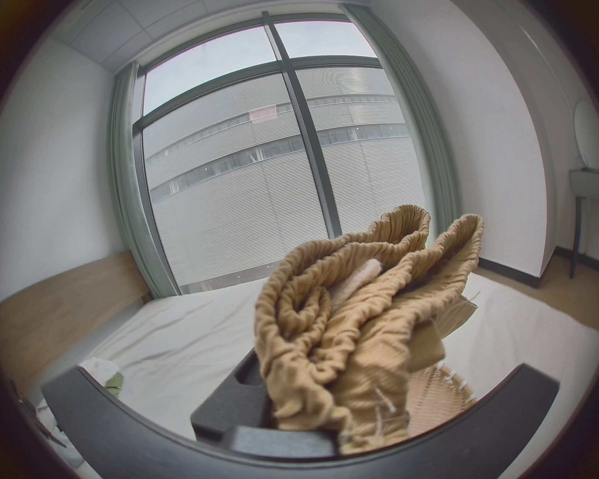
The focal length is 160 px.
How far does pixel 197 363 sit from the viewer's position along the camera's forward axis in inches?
15.52

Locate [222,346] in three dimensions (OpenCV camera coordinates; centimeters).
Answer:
(-27.0, 37.5, 47.4)

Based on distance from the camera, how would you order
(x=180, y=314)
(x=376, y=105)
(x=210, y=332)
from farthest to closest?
(x=376, y=105) → (x=180, y=314) → (x=210, y=332)

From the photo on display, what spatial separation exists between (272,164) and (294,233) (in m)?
0.526

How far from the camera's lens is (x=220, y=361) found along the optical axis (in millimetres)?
402

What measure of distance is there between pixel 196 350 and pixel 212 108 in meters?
1.568

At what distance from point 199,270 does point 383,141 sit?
175.9 cm

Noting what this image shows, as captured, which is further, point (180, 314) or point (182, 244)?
point (182, 244)

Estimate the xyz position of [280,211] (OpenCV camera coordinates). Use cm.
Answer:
(-13.0, -20.5, 114.9)

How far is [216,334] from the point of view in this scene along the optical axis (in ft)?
1.796

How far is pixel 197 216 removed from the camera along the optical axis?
111.4cm

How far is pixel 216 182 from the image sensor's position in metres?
1.089

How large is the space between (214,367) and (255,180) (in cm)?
110.2

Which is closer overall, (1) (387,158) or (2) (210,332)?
(2) (210,332)

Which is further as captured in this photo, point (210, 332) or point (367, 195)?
point (367, 195)

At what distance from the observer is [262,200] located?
113.0cm

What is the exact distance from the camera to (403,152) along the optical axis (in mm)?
1019

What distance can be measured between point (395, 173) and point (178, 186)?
1.693 metres

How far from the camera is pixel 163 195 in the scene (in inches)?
42.26

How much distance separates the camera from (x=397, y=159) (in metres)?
1.029

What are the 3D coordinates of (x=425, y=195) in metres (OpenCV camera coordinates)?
(0.969, -0.341, 1.011)

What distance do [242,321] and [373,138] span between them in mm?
1417

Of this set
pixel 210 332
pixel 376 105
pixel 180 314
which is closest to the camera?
pixel 210 332
